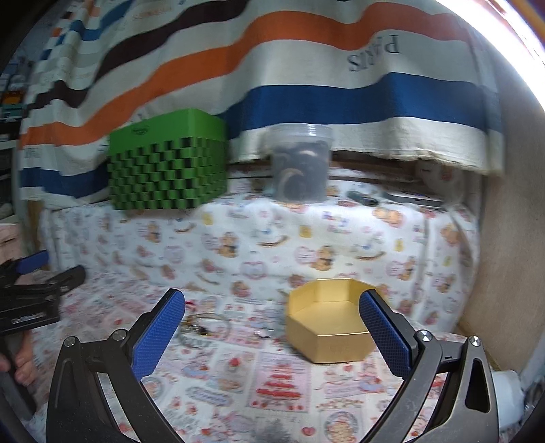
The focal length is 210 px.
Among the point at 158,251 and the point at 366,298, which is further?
the point at 158,251

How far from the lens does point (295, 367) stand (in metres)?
0.177

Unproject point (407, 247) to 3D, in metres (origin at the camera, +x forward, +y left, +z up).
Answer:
(0.242, -0.184, -0.024)

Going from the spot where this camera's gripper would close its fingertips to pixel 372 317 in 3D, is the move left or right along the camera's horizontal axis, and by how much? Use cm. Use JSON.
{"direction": "right", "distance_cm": 4.7}

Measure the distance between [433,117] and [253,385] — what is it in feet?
1.147

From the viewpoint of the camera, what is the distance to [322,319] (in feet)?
0.802

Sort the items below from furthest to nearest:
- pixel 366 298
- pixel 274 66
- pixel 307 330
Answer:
pixel 274 66
pixel 307 330
pixel 366 298

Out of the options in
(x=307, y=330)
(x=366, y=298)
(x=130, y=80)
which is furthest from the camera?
(x=130, y=80)

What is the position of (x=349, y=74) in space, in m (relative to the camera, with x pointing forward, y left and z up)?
(0.255, -0.125, 0.254)

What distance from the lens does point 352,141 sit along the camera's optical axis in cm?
29.7

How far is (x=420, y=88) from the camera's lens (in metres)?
0.164

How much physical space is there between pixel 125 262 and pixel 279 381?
346mm

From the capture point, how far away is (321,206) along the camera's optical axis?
0.254m

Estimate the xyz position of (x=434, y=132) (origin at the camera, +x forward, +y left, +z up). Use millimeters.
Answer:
(171, -190, 115)

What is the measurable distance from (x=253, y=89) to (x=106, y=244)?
1.301ft

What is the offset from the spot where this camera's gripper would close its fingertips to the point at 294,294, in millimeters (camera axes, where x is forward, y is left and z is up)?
(128, -26, -46)

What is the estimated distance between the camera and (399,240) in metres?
0.239

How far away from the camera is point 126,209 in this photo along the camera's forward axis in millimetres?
294

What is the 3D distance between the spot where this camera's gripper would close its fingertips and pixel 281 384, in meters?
0.112

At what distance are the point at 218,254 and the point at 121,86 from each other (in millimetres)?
390

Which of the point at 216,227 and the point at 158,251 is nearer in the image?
the point at 216,227

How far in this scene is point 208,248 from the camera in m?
0.289

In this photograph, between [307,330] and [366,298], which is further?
[307,330]

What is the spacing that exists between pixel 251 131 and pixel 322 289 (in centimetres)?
24.4

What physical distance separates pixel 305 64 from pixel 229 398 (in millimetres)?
415

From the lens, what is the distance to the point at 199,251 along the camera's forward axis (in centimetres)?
29.4

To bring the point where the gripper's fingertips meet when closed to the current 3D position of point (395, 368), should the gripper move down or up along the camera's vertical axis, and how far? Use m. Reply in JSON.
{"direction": "down", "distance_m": 0.018}
